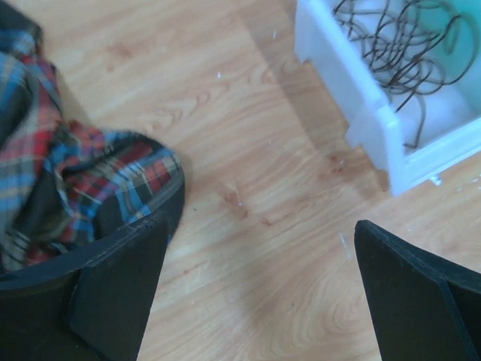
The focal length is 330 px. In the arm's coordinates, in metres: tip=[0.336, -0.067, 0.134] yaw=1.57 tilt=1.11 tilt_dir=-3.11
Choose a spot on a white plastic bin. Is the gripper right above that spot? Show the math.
White plastic bin: pixel (464, 128)
Going straight down, the gripper lands at: (272, 241)
Error right in the picture ≈ 0.138 m
Error up in the picture ≈ 0.079 m
Picture right, in the arm's axes = (cos(yaw), sin(yaw)) = (cos(1.57), sin(1.57)) = (0.001, 1.000)
Picture up, in the arm's axes = (-sin(yaw), cos(yaw)) = (-1.000, 0.001)
Move = error right × picture right + error up × picture up = 0.138 × (0.001, 1.000) + 0.079 × (-1.000, 0.001) = (-0.079, 0.138) m
Target = tip + move = (0.336, -0.067) + (-0.079, 0.138) = (0.257, 0.071) m
Distance to move = √((-0.079)² + 0.138²) = 0.159 m
Lined up (within 0.02 m)? 0.159 ≥ 0.02, so no
